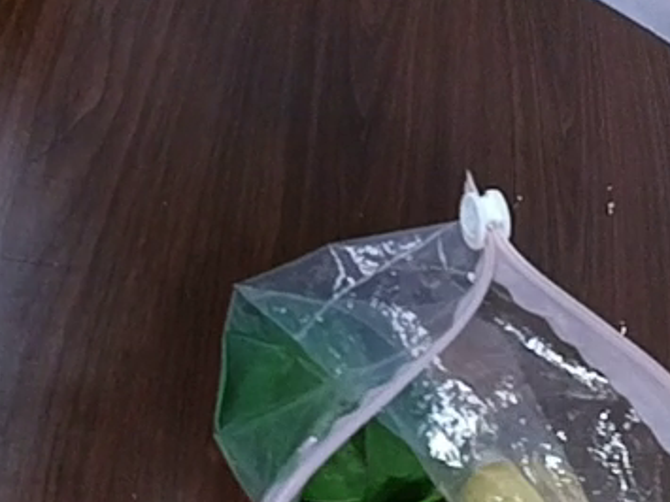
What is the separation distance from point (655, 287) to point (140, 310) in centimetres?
43.0

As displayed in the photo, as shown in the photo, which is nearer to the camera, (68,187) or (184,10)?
(68,187)

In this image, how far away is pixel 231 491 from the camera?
342mm

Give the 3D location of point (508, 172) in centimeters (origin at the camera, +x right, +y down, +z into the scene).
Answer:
(13.5, -6.2, 48.6)

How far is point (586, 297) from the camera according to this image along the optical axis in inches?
19.00

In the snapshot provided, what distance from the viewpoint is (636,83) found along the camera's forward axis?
59.5 cm

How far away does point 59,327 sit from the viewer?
332 millimetres

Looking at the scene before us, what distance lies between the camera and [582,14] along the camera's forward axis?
1.944ft

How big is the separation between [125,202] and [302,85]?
0.15 metres

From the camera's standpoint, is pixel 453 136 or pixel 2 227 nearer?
pixel 2 227

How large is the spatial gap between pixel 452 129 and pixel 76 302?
11.68 inches

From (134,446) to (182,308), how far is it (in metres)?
0.08

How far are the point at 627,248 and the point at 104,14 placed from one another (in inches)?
17.91

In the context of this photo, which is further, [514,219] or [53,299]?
[514,219]

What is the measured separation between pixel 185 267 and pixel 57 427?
0.390 feet

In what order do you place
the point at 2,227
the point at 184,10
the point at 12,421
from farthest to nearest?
the point at 184,10 → the point at 2,227 → the point at 12,421

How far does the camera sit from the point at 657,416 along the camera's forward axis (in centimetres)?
14.9

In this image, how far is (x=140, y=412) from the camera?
0.34 m

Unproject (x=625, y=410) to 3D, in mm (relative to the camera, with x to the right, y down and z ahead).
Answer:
(77, 42, 155)

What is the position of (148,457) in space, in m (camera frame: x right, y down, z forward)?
(-0.103, 0.113, 0.330)

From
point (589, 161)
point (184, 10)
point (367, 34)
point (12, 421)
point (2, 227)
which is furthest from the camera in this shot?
point (589, 161)

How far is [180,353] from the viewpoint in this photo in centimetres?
35.4

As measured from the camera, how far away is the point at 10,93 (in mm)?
356
